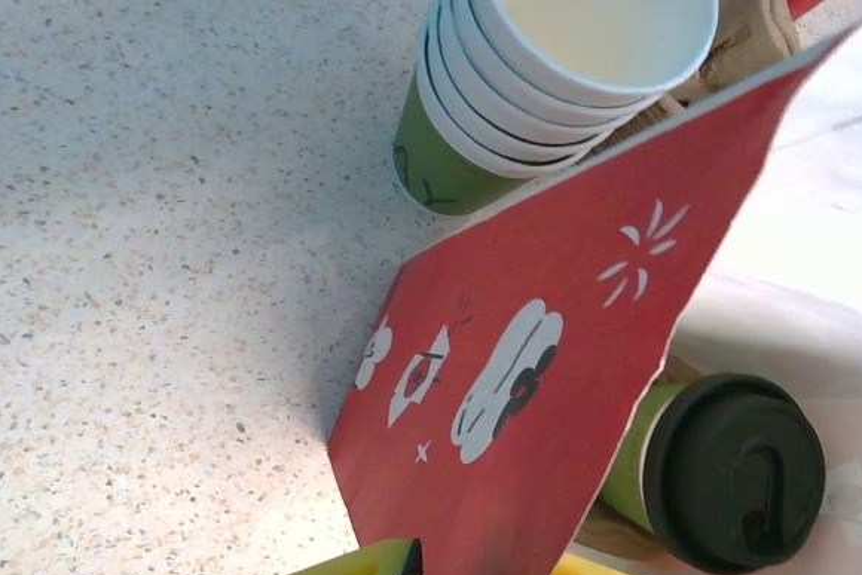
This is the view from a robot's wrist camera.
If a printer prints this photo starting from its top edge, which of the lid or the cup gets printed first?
the cup
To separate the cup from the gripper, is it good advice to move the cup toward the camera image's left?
no
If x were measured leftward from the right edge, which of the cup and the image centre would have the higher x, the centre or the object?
the centre
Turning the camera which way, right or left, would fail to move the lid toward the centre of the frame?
left
